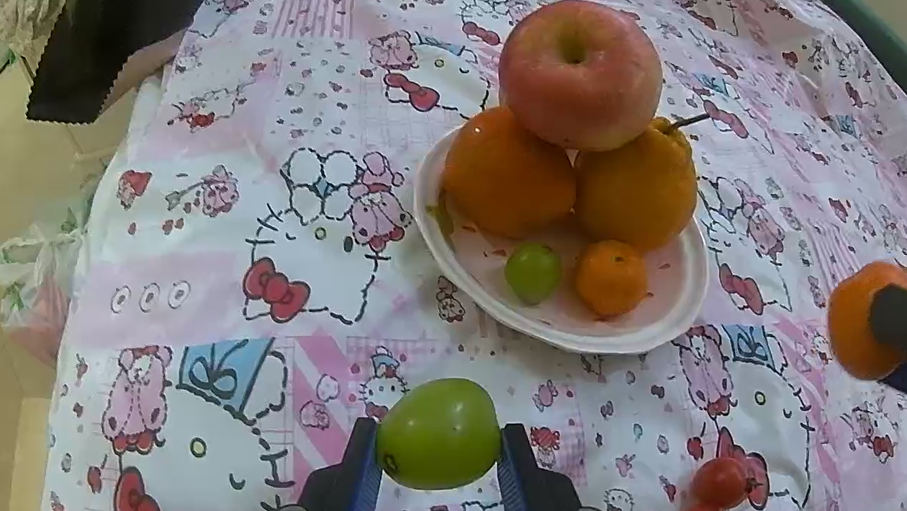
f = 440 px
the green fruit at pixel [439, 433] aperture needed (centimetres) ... 3.3
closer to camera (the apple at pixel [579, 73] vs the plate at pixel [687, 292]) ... apple
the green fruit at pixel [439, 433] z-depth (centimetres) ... 10.7
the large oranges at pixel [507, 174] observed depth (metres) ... 0.228
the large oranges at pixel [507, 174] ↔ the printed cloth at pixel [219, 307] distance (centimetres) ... 17.3
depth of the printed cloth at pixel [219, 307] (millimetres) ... 224
